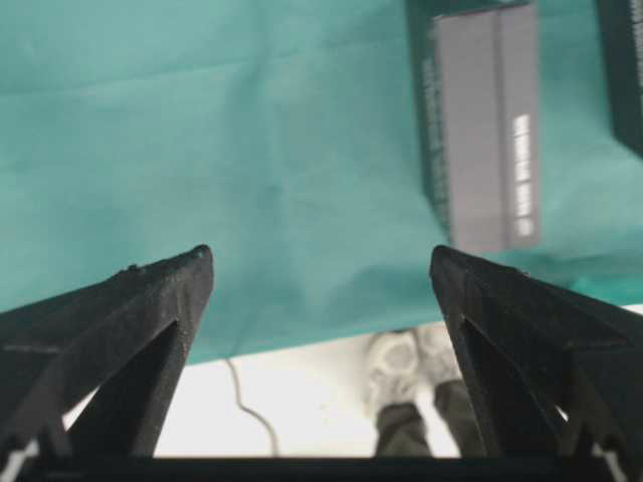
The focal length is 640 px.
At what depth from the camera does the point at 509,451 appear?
4.74 inches

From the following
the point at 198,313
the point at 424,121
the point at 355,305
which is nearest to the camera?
the point at 198,313

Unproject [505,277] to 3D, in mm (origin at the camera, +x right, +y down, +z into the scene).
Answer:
(40, 9, 131)

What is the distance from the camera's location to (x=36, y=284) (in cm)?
46.2

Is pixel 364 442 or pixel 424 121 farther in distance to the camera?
pixel 364 442

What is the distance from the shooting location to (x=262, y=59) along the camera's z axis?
0.402 metres

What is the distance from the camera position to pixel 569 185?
1.514 ft

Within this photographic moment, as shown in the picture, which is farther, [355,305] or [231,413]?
[231,413]

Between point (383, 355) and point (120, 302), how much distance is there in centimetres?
130.4

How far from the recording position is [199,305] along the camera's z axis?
15.8 centimetres

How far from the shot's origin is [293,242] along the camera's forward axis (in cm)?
46.4

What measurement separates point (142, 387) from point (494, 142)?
0.874 ft

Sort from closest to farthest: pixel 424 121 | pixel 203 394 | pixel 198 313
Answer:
pixel 198 313 → pixel 424 121 → pixel 203 394

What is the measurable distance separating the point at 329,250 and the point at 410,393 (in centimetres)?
100.7

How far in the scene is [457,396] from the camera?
132.4 centimetres

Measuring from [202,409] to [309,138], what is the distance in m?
1.110

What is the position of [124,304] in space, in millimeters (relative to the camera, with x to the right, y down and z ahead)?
(-33, 12, 114)

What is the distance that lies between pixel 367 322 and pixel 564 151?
0.190 m

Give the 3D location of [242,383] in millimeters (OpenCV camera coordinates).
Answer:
(-152, 328, 1425)

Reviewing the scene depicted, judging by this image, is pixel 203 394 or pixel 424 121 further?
pixel 203 394

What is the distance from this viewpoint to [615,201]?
1.560 ft

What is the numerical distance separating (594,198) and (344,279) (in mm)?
194

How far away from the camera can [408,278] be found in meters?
0.483
